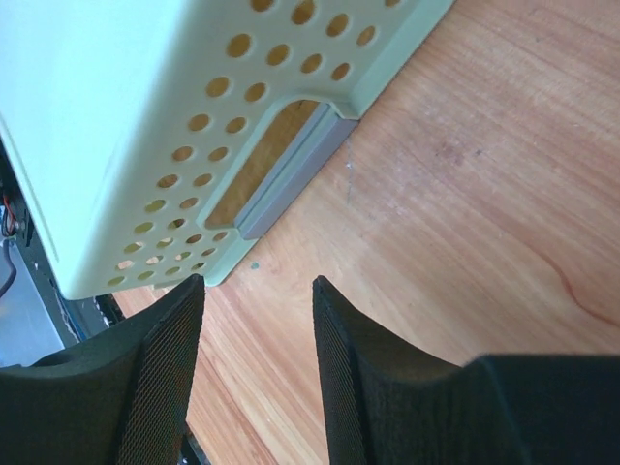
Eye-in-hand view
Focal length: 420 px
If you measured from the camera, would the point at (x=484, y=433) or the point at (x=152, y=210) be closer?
It looks like the point at (x=484, y=433) is nearer.

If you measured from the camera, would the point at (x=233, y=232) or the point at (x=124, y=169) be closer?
It looks like the point at (x=124, y=169) is nearer.

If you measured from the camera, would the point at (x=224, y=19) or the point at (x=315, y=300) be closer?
It looks like the point at (x=224, y=19) is nearer.

